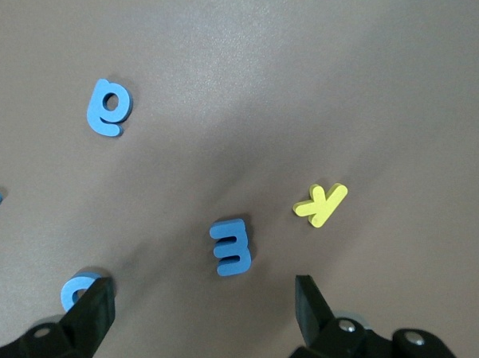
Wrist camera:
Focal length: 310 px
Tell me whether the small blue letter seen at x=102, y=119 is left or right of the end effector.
To bring the tool in line with the small blue letter seen at x=102, y=119, nudge it left.
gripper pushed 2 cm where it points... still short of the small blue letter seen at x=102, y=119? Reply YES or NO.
YES
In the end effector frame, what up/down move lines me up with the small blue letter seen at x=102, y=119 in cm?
In the gripper's frame, the small blue letter seen at x=102, y=119 sits relative to its pointing line, up or down, at 8.6 cm up.
